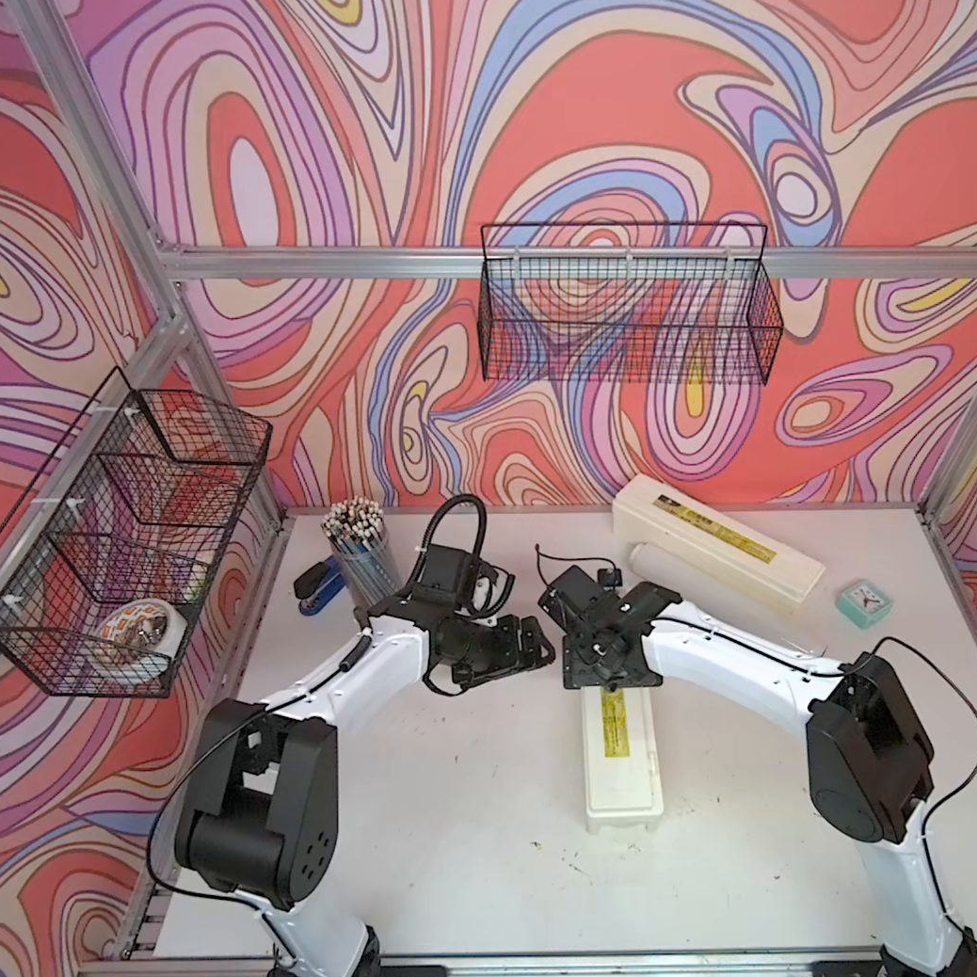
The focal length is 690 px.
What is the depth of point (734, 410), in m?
1.122
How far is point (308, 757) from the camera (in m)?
0.469
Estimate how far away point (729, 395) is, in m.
1.100
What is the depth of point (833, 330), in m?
1.016
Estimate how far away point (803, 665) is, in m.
0.563
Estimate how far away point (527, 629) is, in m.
0.840
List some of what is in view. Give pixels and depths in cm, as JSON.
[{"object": "blue stapler", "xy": [314, 584], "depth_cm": 106.4}]
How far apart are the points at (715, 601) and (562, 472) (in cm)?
35.7
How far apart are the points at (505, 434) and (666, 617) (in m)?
0.600
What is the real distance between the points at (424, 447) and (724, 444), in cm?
51.0
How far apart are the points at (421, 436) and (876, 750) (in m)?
0.858
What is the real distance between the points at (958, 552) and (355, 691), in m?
1.081
